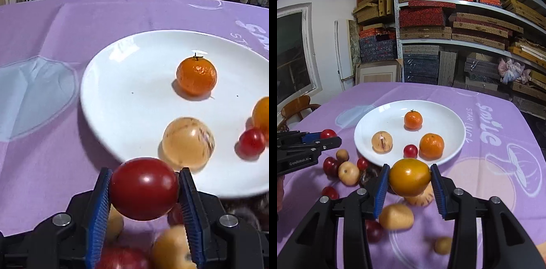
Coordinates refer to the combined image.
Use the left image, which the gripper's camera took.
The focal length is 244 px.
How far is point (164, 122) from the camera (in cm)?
25.3
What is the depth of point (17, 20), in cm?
44.6
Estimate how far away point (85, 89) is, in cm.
23.2
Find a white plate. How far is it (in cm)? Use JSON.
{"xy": [113, 81], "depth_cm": 28.3}
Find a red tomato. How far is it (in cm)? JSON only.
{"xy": [144, 188], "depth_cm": 10.0}
